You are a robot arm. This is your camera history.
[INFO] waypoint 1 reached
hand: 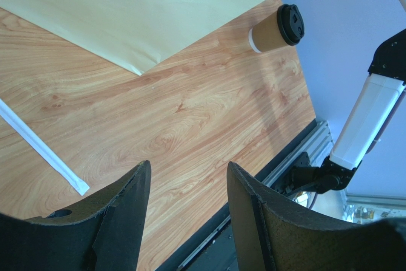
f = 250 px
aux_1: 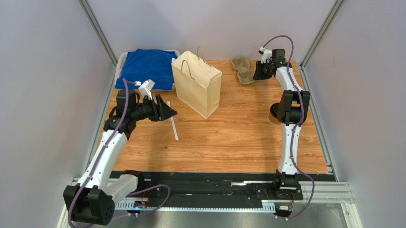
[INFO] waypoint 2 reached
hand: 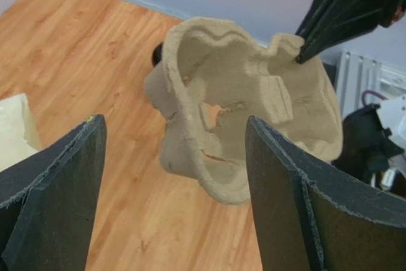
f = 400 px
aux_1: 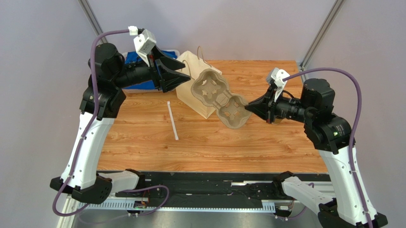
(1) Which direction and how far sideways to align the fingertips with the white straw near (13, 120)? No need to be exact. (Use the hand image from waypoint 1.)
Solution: Left: 197 millimeters
